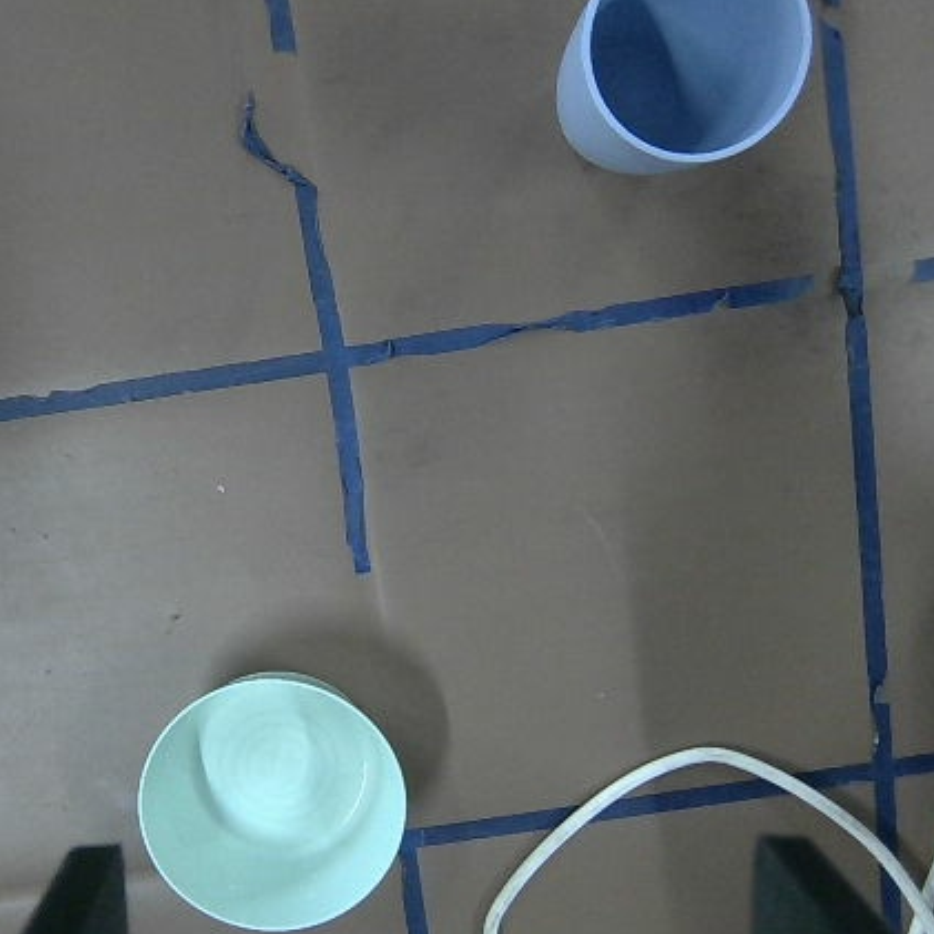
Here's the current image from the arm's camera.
1. Fingertips to the cup at (271, 808): how far? (in centimetres) Format: JSON
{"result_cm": 35.5}
